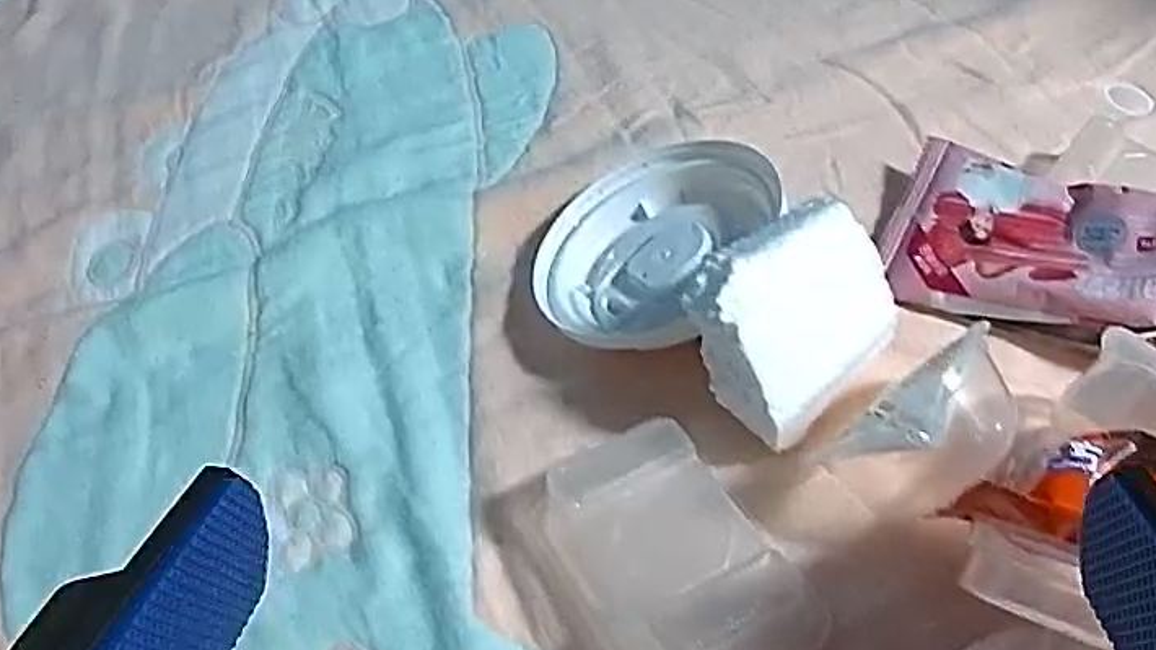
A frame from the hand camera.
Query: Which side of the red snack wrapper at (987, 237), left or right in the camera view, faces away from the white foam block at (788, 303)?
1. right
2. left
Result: 1
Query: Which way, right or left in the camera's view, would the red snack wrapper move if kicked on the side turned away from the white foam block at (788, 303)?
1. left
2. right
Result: 1
